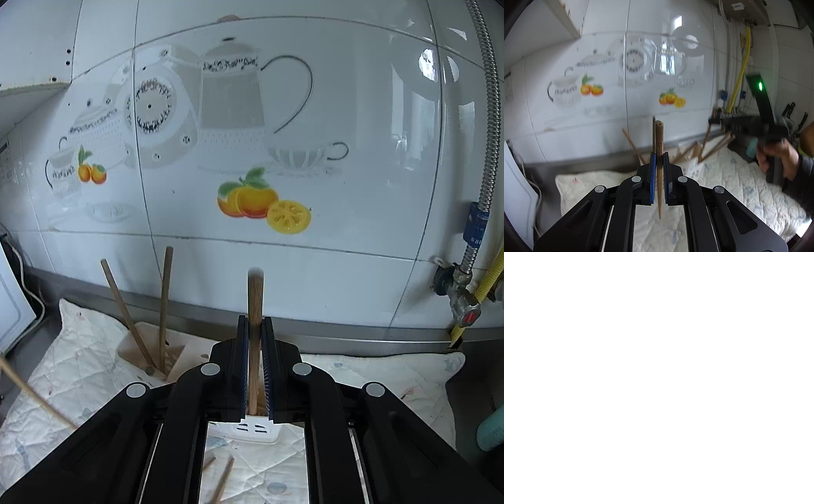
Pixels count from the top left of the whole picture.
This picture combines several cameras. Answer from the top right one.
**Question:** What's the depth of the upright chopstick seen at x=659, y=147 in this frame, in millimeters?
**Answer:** 121 millimeters from the camera.

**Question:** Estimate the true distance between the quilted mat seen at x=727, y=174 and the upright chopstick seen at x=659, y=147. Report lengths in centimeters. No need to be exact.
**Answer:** Around 43 centimeters.

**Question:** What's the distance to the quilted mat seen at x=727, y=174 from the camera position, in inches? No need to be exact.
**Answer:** Somewhere near 16 inches.

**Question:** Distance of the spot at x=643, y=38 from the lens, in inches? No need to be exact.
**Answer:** Maybe 10 inches.

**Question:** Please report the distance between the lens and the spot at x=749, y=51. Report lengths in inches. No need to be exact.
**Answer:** The depth is 13 inches.

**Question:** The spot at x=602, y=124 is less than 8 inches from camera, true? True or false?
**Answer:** false

